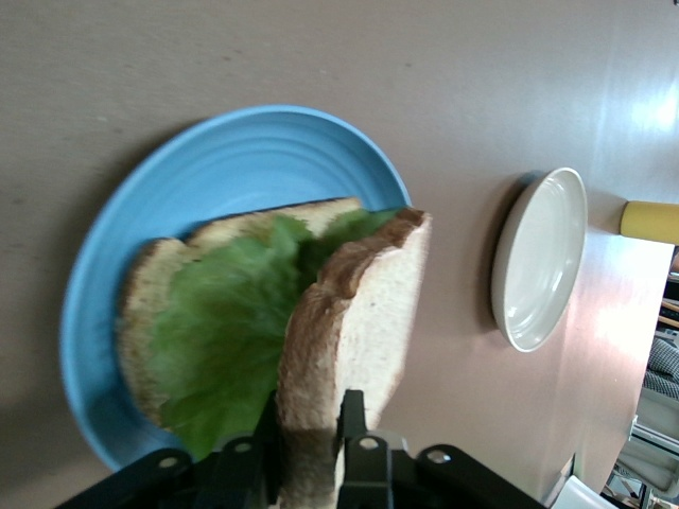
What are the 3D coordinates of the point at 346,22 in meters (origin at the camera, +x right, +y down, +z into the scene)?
(0.002, -0.132, 0.228)

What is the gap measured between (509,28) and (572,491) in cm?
78.1

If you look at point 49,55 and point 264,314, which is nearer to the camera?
point 49,55

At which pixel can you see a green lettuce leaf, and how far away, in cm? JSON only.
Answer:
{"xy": [222, 328], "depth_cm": 18.5}

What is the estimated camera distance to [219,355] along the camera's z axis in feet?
0.609

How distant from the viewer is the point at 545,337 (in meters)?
0.477

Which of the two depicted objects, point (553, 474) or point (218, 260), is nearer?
point (218, 260)

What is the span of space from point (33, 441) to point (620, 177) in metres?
0.758

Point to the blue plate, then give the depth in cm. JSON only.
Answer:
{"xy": [212, 171], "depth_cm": 18.5}

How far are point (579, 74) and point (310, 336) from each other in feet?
1.576

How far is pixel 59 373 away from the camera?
0.168 meters

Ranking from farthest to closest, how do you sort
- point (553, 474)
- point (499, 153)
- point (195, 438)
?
point (553, 474) → point (499, 153) → point (195, 438)

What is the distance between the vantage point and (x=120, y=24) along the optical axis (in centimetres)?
15.8

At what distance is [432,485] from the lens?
10.4cm

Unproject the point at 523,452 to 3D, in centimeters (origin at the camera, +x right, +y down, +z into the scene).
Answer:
(26.0, 27.9, 58.8)

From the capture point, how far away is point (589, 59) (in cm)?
46.4

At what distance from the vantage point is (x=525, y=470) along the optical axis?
2.007ft

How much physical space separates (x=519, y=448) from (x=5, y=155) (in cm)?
64.0

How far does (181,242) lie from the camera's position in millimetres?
182

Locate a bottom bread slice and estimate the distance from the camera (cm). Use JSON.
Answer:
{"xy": [148, 285], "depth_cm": 16.4}
